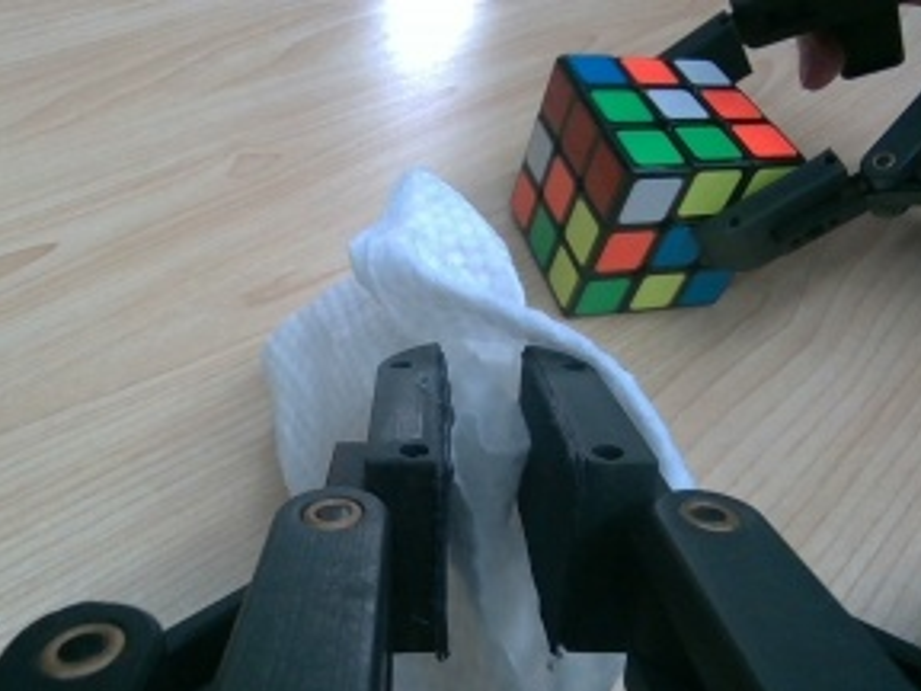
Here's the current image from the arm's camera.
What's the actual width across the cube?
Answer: 0.075 metres
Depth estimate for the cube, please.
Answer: 0.183 metres
